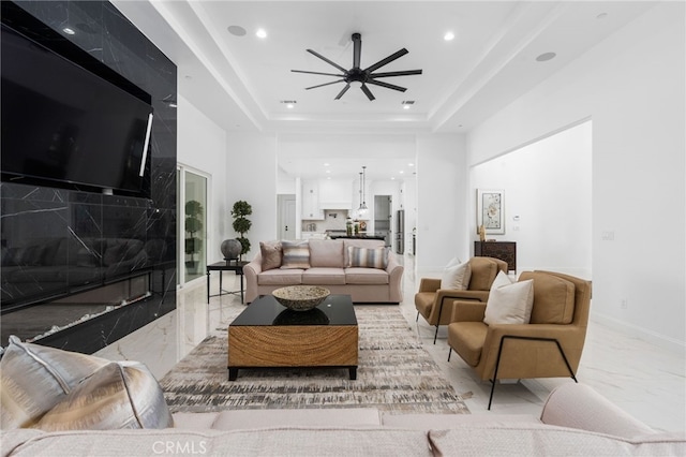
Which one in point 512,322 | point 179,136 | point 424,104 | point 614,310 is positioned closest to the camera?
point 512,322

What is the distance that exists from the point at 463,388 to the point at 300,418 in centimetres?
154

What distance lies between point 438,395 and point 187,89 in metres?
5.37

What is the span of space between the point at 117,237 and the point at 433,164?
6312mm

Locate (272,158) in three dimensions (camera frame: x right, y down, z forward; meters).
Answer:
(-1.63, -1.63, 7.46)

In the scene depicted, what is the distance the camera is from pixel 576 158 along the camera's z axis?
7000 mm

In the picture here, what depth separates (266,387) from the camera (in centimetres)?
229

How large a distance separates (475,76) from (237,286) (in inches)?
208

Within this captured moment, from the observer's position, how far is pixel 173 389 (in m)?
2.26

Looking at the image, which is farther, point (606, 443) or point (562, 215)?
point (562, 215)

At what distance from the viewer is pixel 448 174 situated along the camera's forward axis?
24.7 feet

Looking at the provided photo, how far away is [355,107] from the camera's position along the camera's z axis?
6523 mm

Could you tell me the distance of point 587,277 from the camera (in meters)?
6.92

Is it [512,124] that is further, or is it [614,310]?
[512,124]

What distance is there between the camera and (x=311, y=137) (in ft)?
25.0

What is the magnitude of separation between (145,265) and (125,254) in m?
0.34

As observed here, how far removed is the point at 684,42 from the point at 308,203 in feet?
34.4

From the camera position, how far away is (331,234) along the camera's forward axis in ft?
39.2

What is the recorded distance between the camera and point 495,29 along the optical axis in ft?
12.6

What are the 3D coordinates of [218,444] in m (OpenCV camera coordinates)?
(-0.21, 0.36, 0.54)

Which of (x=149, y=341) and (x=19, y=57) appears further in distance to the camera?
(x=149, y=341)

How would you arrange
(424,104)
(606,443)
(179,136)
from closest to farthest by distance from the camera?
1. (606,443)
2. (179,136)
3. (424,104)

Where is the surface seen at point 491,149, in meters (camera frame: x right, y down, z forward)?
(2.90, -1.54, 6.27)
